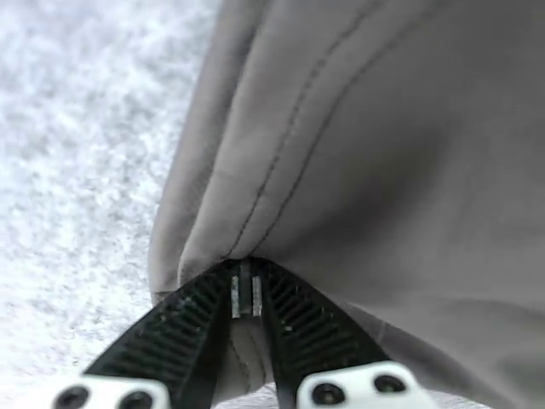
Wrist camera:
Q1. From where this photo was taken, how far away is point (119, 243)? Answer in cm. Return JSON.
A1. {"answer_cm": 10.4}

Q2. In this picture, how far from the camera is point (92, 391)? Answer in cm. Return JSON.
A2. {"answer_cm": 7.2}

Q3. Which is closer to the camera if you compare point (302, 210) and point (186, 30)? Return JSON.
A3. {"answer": "point (186, 30)"}

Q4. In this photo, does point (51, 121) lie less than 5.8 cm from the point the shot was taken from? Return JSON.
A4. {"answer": false}

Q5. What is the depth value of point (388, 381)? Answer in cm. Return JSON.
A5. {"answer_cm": 7.6}

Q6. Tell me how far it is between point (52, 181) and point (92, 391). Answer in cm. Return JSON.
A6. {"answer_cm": 4.4}

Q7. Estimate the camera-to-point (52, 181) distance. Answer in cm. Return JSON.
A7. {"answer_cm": 8.6}

